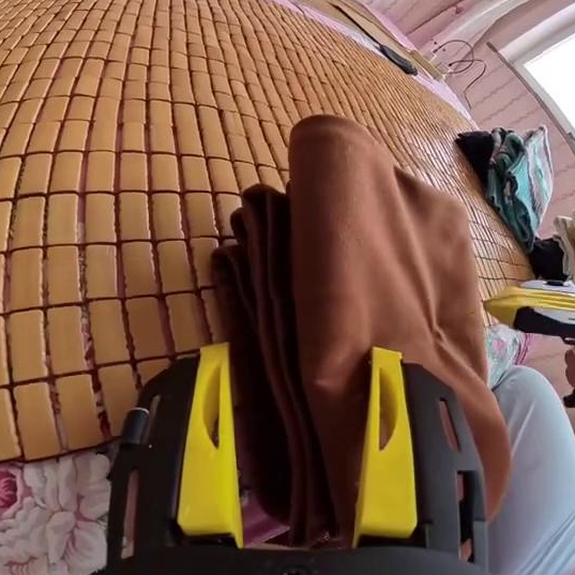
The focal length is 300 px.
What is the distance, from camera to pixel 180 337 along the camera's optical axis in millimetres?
191

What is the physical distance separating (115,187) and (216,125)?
0.444 ft

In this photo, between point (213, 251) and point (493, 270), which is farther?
point (493, 270)

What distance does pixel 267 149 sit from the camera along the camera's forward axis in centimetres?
31.5

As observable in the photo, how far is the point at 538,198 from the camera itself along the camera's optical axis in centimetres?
71.1

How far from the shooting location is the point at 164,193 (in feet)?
0.749

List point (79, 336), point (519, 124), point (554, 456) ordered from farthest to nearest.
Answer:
1. point (519, 124)
2. point (554, 456)
3. point (79, 336)

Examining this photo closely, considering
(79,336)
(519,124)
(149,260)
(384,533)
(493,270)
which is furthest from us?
(519,124)

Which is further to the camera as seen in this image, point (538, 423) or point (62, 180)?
point (538, 423)

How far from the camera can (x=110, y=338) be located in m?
0.169

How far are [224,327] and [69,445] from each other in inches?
4.98

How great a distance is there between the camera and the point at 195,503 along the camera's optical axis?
0.187 ft

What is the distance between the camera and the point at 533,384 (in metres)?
0.390

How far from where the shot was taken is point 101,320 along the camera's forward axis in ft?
0.557

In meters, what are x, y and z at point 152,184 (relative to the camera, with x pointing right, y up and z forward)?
(-0.107, 0.085, 0.226)

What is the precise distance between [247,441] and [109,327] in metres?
0.114

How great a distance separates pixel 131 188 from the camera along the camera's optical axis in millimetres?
215

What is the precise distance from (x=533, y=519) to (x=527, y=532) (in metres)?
0.020

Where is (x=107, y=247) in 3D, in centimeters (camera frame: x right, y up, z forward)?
(-12.4, 3.1, 19.0)

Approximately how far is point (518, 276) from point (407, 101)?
0.538 meters

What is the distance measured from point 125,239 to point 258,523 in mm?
223

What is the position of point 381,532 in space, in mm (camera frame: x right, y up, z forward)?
(21, -54, 50)

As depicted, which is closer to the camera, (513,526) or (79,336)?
(79,336)
